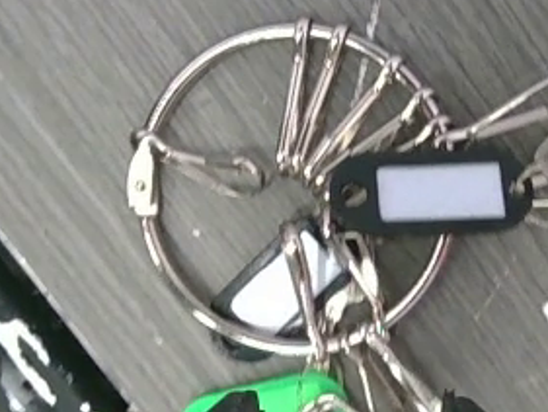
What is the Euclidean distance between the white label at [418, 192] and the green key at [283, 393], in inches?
2.6
